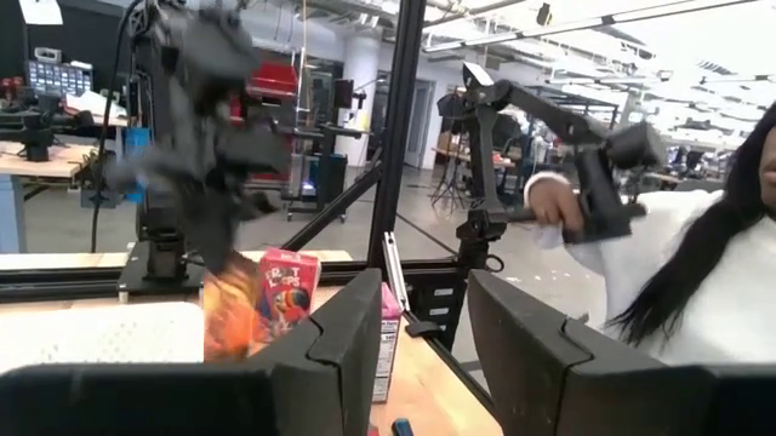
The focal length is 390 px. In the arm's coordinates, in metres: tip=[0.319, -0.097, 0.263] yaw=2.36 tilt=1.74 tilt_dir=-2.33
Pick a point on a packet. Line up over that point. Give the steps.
Packet: pixel (227, 317)
Going straight down, the gripper lands: below the picture
Error right in the picture ~ -0.152 m
Error up in the picture ~ 0.254 m
Picture right, in the arm's axes = (cos(yaw), sin(yaw)) = (cos(2.36), sin(2.36)) = (-0.710, 0.704)
Picture up, in the arm's axes = (-sin(yaw), cos(yaw)) = (-0.704, -0.710)
Move = error right * picture right + error up * picture up = -0.152 * (-0.710, 0.704) + 0.254 * (-0.704, -0.710) = (-0.071, -0.287) m
New position = tip + move = (0.319, -0.097) + (-0.071, -0.287) = (0.248, -0.384) m
Distance to move = sqrt((-0.071)**2 + (-0.287)**2) = 0.296 m
Already lined up (within 0.02 m)? 0.296 >= 0.02, so no
